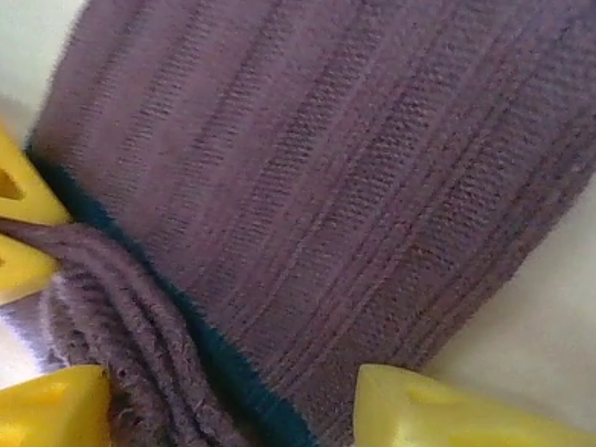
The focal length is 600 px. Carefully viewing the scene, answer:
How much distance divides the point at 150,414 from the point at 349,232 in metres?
0.043

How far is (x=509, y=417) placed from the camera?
79 mm

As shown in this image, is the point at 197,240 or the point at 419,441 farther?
the point at 197,240

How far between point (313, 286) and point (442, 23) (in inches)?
1.67

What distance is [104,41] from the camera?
107 millimetres

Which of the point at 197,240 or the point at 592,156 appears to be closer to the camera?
the point at 592,156

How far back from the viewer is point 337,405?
0.099 meters

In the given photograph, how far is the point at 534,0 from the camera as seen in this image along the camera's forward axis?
75 millimetres

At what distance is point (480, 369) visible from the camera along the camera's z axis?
9.5cm

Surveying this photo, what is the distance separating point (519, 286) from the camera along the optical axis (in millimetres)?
90

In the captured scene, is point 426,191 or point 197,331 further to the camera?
point 197,331

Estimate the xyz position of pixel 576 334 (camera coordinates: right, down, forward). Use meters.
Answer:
(0.038, 0.015, 0.088)

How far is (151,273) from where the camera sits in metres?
0.108

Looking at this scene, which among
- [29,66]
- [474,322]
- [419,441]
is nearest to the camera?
[419,441]

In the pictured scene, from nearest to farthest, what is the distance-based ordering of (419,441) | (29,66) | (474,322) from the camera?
(419,441), (474,322), (29,66)

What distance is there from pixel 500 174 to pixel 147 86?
0.197ft

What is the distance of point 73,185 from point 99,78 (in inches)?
0.87

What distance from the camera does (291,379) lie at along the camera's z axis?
10.0cm

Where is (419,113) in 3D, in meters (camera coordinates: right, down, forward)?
(0.016, -0.015, 0.083)

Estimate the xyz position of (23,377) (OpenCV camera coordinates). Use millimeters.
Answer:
(-71, 40, 151)

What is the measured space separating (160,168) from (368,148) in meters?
0.038

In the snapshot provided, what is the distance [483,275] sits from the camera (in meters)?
0.087

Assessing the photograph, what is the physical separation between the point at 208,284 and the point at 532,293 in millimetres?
50
